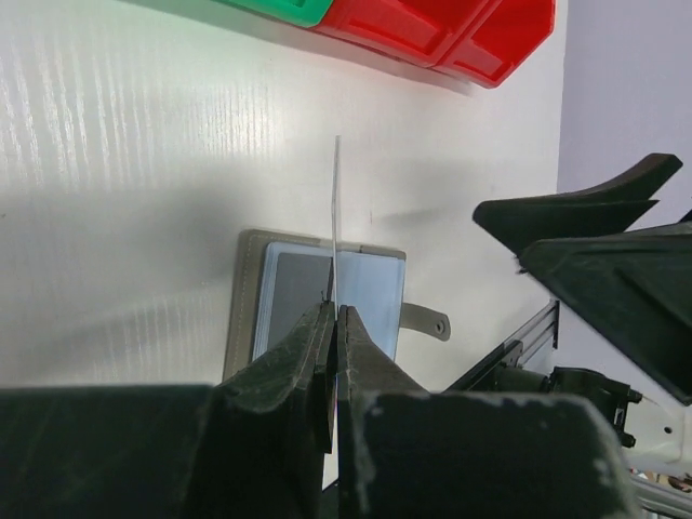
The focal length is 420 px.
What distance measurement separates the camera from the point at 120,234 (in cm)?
17.9

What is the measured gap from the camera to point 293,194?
0.250 m

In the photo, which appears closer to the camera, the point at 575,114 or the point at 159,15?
the point at 159,15

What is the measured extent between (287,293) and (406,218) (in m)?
0.136

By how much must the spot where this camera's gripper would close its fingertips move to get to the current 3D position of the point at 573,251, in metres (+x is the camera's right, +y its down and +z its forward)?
(0.090, -0.020, 0.008)

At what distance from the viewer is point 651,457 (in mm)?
400

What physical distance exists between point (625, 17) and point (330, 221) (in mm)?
657

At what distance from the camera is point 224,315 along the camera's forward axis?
0.223 m

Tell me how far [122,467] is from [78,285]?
171 millimetres

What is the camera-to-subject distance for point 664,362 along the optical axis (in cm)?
16.0

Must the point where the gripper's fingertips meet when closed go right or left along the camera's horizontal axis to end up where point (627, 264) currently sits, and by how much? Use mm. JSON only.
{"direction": "right", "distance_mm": 108}

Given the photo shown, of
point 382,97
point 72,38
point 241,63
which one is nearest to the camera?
point 72,38

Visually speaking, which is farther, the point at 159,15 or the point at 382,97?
the point at 382,97

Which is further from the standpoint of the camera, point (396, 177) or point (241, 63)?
point (396, 177)

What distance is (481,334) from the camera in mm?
508

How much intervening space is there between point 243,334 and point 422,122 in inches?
8.99

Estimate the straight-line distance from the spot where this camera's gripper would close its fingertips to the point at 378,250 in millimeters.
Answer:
173

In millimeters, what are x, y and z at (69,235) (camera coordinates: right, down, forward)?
(-112, -11, 165)

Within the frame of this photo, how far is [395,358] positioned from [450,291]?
0.106 meters

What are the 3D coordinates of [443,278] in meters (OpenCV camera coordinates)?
(0.092, 0.016, 0.410)

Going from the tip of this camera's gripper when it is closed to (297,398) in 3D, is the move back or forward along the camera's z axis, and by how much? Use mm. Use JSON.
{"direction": "back", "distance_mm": 85}

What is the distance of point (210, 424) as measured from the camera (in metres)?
0.032

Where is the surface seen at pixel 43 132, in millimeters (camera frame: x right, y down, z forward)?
(-114, -48, 155)

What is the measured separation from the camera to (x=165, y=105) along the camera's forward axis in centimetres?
18.7

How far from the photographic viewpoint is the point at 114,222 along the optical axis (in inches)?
6.97

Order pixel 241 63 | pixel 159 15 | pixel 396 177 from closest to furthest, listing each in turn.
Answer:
pixel 159 15 < pixel 241 63 < pixel 396 177

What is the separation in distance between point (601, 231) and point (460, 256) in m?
0.192
